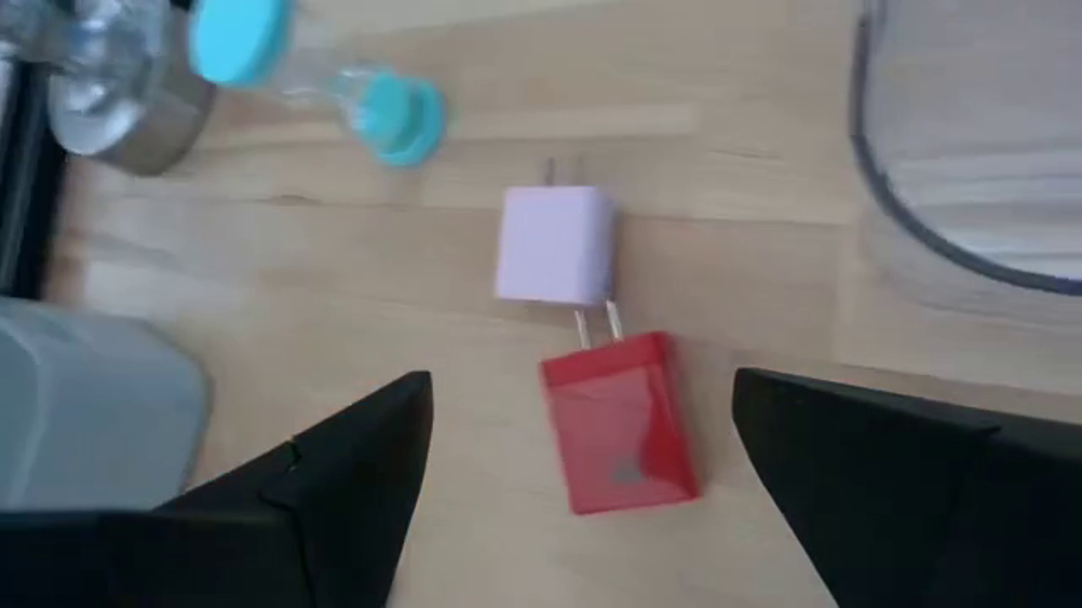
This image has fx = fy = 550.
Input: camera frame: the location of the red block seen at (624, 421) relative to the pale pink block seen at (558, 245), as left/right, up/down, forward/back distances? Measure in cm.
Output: right 2 cm / down 6 cm / back 2 cm
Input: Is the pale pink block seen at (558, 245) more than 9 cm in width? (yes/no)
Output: no
